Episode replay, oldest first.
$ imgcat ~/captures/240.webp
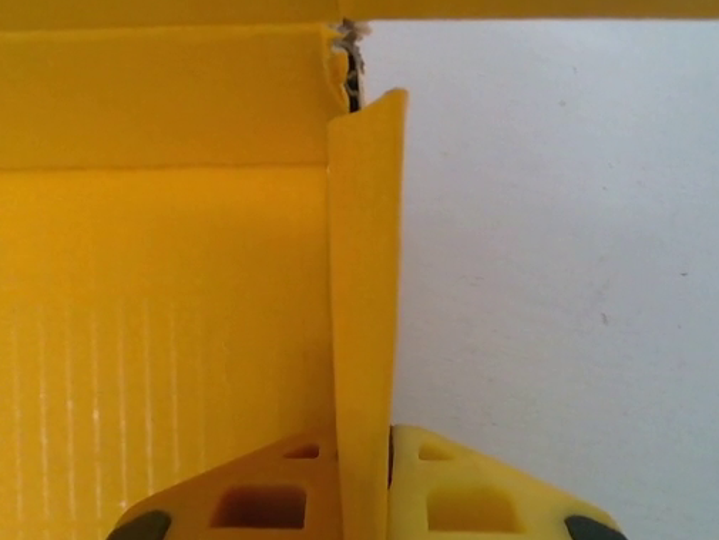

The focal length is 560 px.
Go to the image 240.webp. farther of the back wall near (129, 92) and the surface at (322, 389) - The surface at (322, 389)
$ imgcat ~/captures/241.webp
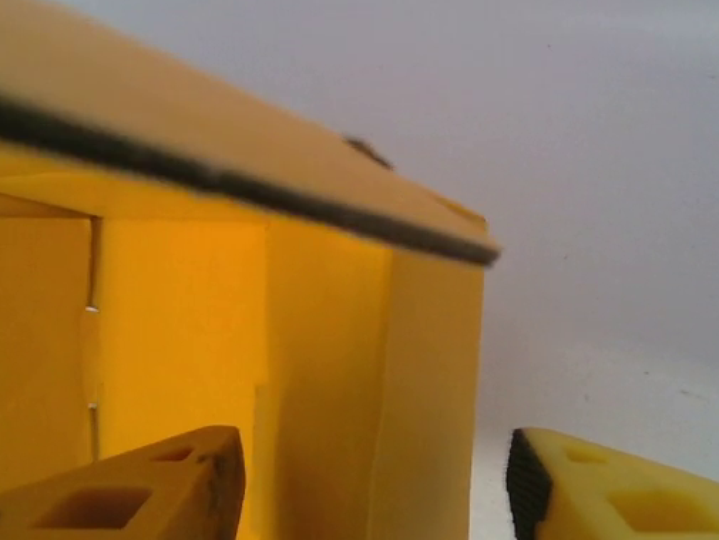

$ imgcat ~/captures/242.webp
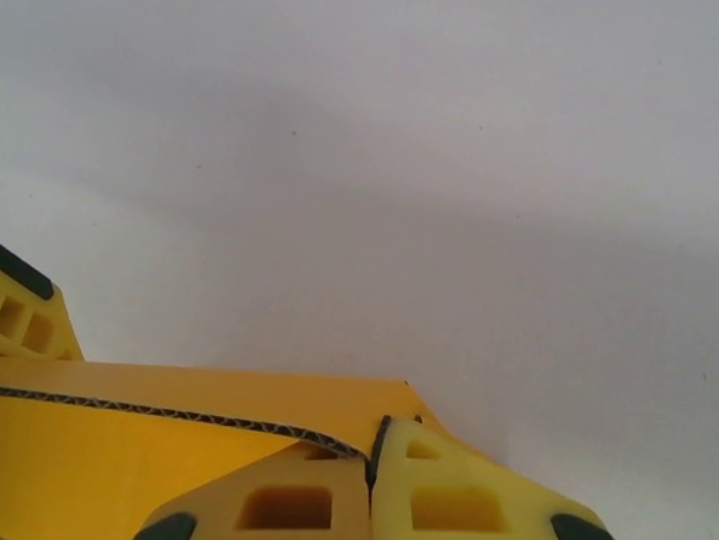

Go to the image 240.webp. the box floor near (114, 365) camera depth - 4.4 in
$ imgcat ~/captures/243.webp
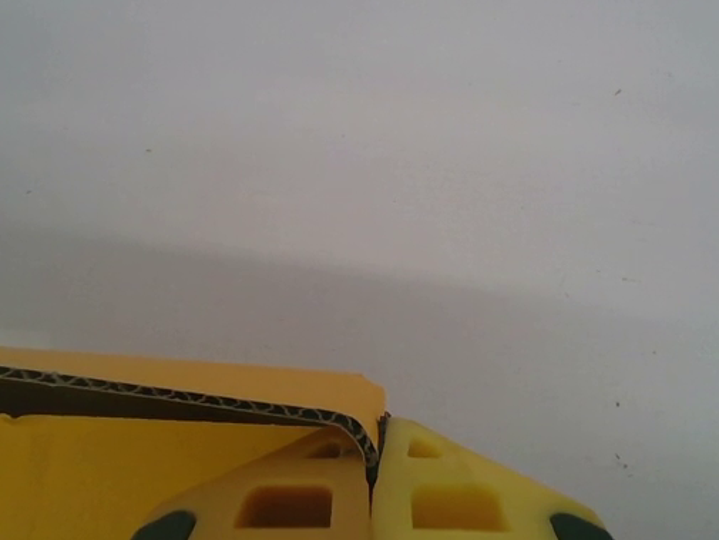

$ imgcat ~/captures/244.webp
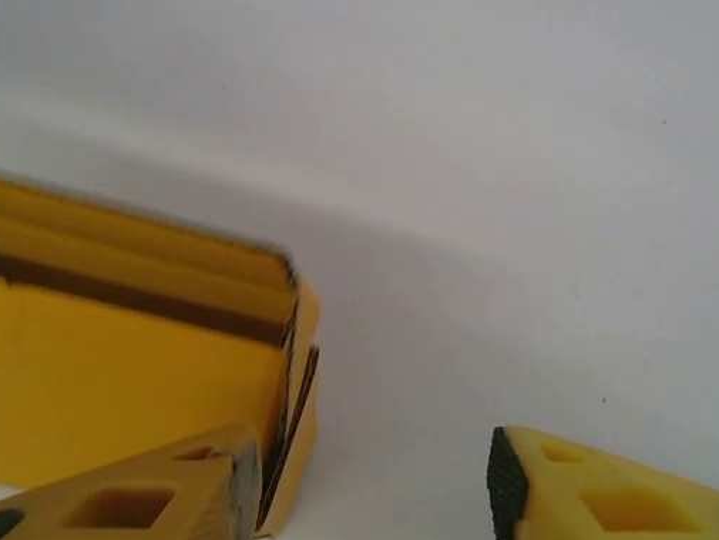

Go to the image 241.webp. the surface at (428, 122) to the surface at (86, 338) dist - 6.0 in
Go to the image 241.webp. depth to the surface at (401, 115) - 9.2 in
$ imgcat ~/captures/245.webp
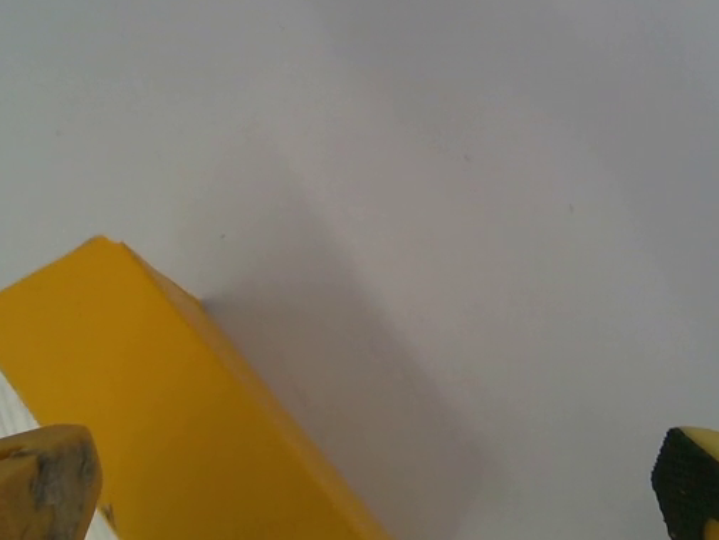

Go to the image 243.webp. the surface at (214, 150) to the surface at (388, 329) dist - 5.1 in
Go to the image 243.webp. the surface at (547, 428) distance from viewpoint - 8.4 in
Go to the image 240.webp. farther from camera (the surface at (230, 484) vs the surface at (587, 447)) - The surface at (587, 447)
